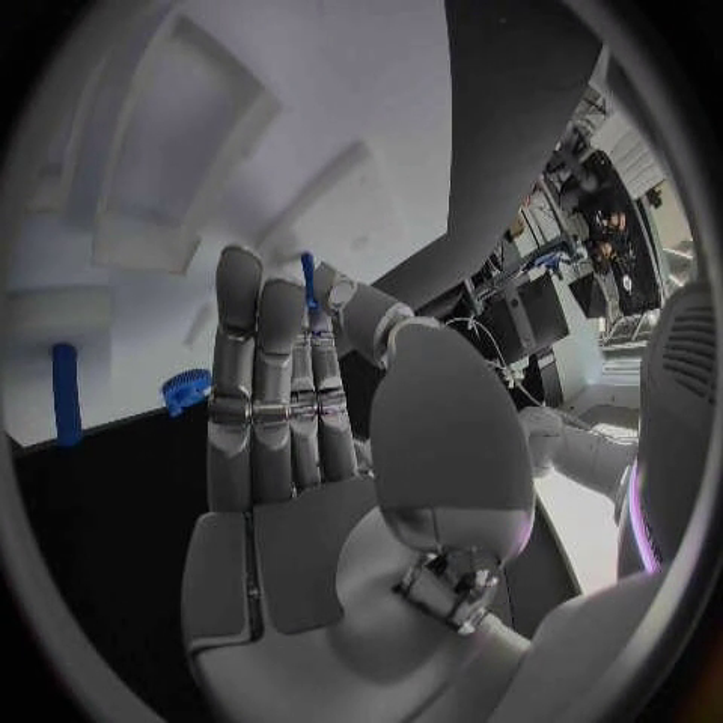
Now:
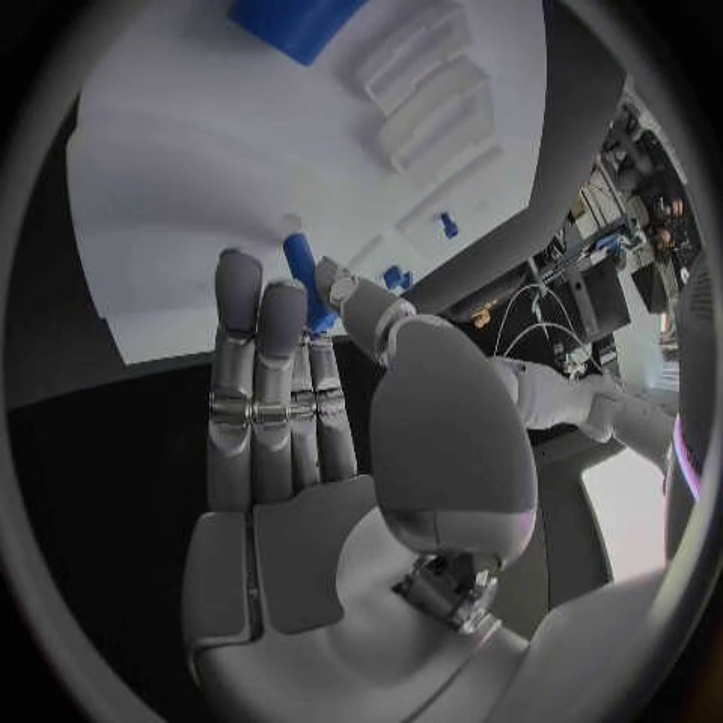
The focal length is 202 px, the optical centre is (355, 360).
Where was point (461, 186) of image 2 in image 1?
[304, 222]
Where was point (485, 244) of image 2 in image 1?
[397, 278]
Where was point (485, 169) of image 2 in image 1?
[346, 188]
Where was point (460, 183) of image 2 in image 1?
[298, 218]
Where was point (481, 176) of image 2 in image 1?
[342, 201]
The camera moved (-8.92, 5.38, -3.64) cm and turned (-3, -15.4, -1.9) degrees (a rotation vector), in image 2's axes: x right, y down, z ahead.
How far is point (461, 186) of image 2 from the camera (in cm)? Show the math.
In image 1: (304, 222)
Lens distortion: too large to triangulate
Estimated depth ≈ 13.4 cm
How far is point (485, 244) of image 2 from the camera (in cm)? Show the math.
In image 1: (397, 278)
Lens distortion: too large to triangulate
Estimated depth ≈ 28.7 cm
